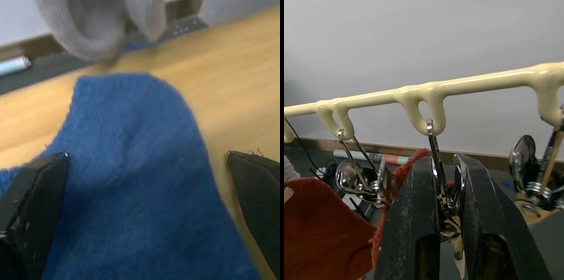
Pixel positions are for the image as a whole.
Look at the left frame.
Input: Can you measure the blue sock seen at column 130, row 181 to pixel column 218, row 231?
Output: They're about 3.9 centimeters apart.
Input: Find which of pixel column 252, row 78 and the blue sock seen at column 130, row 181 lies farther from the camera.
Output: That's pixel column 252, row 78.
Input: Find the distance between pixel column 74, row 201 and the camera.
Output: That's 9.2 centimeters.
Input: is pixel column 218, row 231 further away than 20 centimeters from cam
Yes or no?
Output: No.
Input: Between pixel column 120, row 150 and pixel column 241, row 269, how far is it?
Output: Around 6.4 centimeters.
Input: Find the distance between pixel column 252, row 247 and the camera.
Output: Close to 8.9 centimeters.
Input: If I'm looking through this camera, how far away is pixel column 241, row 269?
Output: About 8.4 centimeters.
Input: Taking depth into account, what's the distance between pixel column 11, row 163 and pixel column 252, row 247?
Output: roughly 11.0 centimeters
